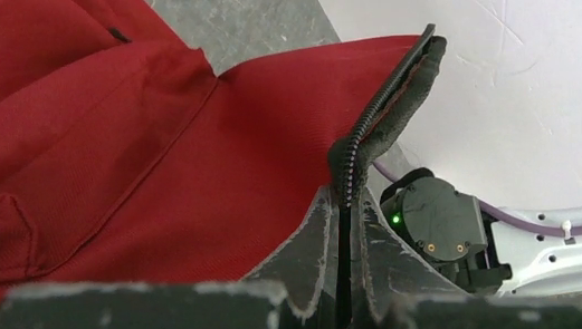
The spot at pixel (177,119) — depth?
0.381 metres.
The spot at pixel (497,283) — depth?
0.344 metres.
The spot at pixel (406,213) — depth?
0.308 metres.
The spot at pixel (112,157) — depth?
0.341 metres.
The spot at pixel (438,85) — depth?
0.788 metres.
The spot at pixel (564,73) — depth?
0.690 metres.
